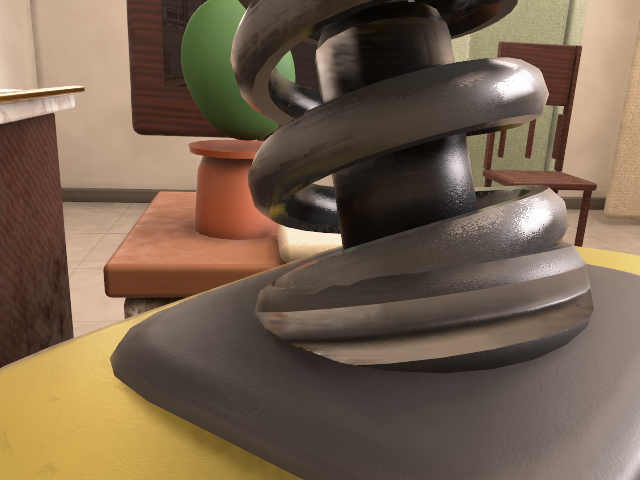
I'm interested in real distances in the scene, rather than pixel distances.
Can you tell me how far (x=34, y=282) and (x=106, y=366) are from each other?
0.98 m

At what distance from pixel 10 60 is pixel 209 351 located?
12.681 ft

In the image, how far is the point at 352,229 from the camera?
0.549 ft

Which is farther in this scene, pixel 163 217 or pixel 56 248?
pixel 56 248

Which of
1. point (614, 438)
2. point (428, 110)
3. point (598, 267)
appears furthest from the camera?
point (598, 267)

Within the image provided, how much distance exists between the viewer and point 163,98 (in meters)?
1.48

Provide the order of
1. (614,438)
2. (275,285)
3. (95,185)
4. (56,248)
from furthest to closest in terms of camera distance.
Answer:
1. (95,185)
2. (56,248)
3. (275,285)
4. (614,438)

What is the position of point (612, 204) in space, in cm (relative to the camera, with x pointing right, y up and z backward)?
(199.9, 24.3, -390.1)

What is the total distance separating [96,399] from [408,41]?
0.403 feet

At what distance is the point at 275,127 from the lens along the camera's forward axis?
3.002 feet

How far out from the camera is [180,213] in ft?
3.46

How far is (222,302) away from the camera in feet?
0.57

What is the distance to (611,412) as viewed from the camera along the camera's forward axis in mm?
112

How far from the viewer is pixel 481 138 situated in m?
3.65

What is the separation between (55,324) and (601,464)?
1185 millimetres

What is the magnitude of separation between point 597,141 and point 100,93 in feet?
12.08

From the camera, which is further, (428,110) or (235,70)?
(235,70)

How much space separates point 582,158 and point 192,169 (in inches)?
117.22

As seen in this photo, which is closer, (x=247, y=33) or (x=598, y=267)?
(x=247, y=33)

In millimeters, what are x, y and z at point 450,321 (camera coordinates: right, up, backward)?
(29, -18, -127)

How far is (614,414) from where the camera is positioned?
0.11 m

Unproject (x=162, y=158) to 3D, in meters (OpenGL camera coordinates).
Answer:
(-1.118, 0.579, -4.053)

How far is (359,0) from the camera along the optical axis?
5.39 inches
